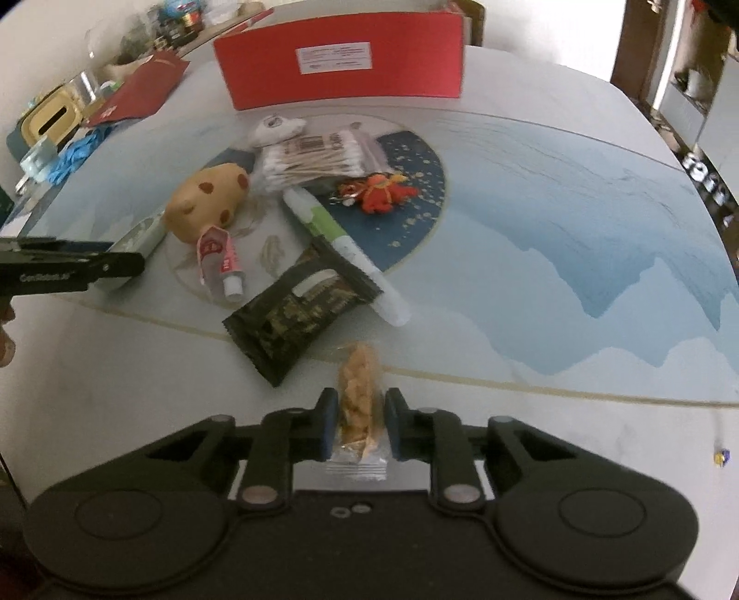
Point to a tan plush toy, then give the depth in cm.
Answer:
[208,199], 21.5 cm

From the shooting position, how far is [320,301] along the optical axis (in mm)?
174

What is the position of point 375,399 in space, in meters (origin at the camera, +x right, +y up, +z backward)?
(0.005, -0.035, -0.139)

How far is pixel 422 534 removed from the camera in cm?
4.7

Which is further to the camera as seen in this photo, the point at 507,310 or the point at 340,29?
the point at 340,29

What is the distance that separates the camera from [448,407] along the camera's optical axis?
0.167 m

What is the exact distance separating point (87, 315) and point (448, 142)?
35.5 cm

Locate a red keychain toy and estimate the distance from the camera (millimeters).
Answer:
[379,192], 230 millimeters

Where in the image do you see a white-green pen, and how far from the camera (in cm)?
(342,240), 20.5 cm

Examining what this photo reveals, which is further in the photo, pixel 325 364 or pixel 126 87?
pixel 126 87

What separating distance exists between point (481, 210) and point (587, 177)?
0.421ft

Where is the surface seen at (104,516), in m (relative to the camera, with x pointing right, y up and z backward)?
(-0.045, -0.036, -0.040)

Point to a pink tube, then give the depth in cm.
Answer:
(220, 259), 21.0 cm

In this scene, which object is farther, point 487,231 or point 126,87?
point 126,87

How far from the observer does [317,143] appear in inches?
9.28

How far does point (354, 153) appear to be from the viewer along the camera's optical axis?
0.752ft

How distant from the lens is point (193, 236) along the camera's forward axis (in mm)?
218

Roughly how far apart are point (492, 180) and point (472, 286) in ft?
0.358

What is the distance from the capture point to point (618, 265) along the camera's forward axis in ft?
0.646

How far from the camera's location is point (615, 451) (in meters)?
0.140

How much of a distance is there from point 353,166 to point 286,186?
50 mm

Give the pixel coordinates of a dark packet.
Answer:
[300,314]
